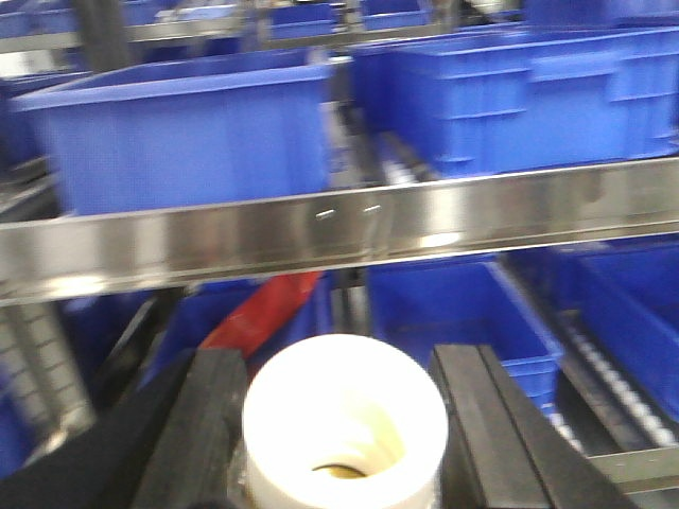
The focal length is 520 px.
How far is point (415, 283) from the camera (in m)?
1.301
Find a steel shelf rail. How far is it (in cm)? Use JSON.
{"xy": [67, 257], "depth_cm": 64.6}
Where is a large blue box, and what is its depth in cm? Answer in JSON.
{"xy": [507, 101], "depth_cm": 64.9}
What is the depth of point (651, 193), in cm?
63.6
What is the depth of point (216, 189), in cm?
63.6
